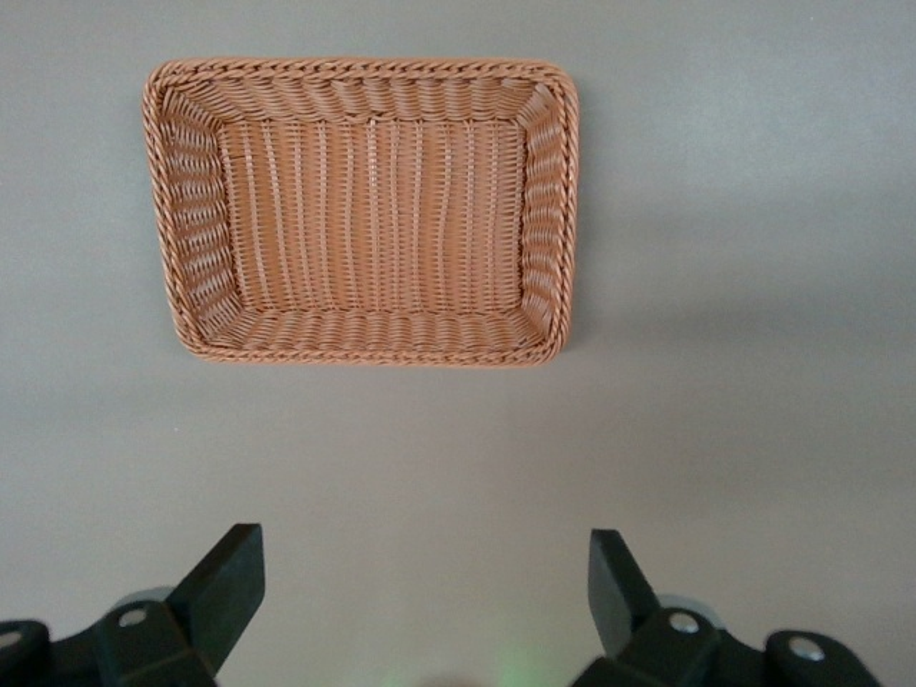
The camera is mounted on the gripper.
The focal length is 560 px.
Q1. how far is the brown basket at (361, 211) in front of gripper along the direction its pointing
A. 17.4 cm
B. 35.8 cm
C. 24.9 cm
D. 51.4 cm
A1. B

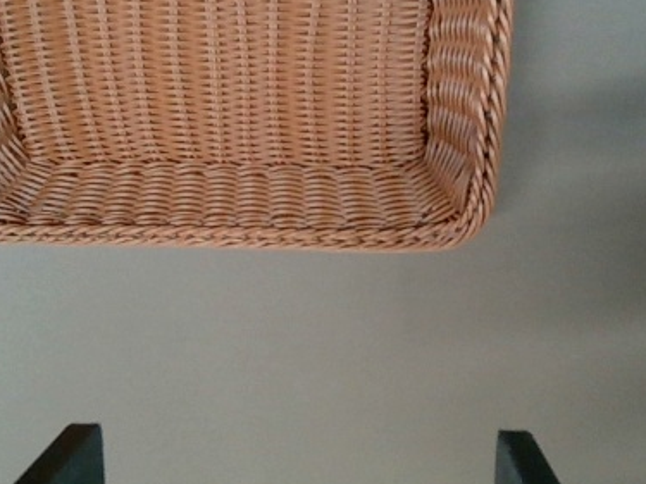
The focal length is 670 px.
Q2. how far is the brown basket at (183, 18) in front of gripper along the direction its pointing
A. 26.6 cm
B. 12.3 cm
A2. A

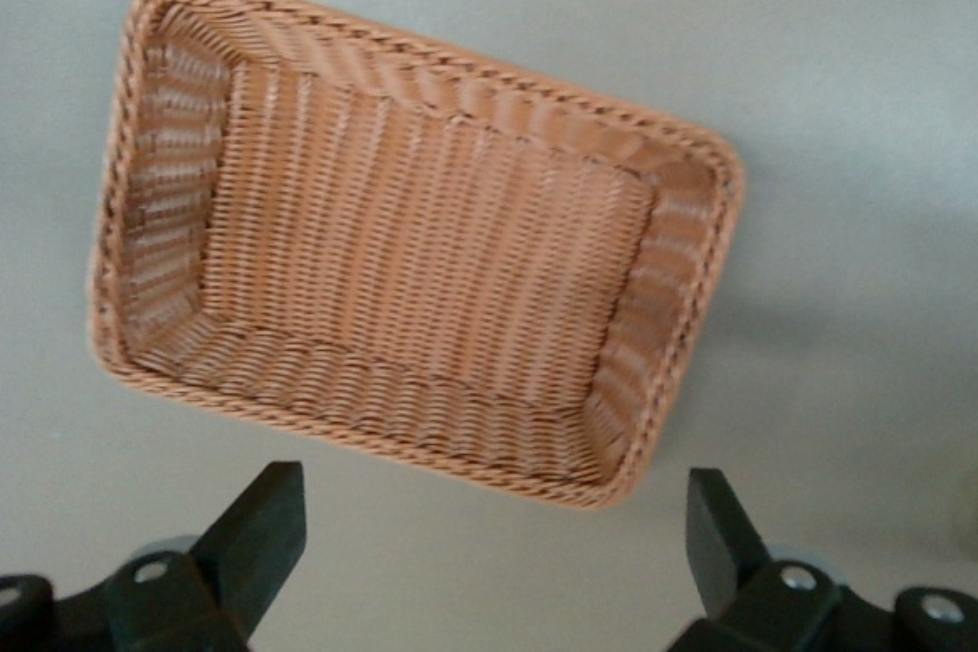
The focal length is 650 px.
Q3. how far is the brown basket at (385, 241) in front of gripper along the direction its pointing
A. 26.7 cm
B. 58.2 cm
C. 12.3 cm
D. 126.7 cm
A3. A

